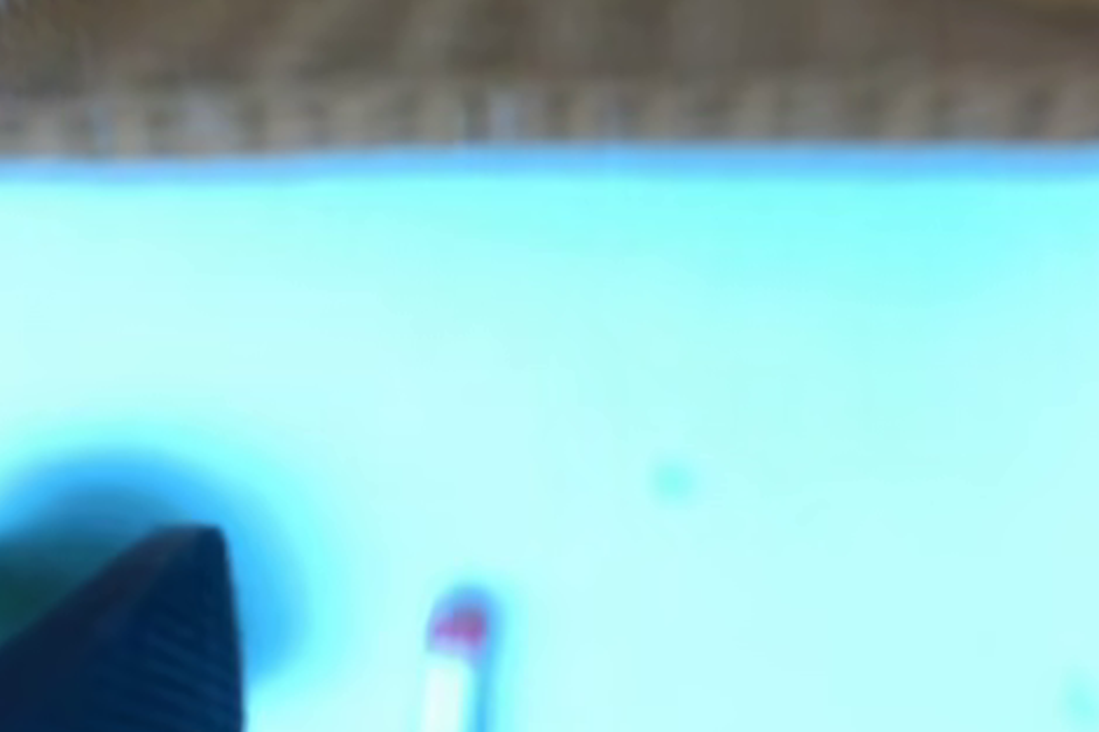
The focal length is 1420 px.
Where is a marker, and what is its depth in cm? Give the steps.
Location: (457, 646)
Opposite edges: (421, 685), (487, 688)
Size in pixels = √((487 - 421)² + (688 - 685)²) = 66 px
Real size ≈ 1.5 cm
Distance from the camera = focal length × real size / size in pixels = 1420 × 1.5 / 66 = 32.3 cm
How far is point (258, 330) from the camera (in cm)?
31.9
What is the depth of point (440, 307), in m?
0.32
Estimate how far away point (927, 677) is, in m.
0.32
